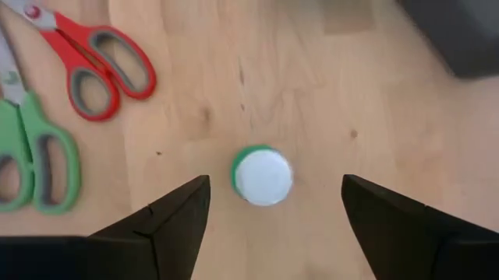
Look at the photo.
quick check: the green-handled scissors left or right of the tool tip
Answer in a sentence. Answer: It's left for the green-handled scissors.
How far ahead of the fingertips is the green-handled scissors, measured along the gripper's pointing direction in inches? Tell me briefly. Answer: 3.8 inches in the pointing direction.
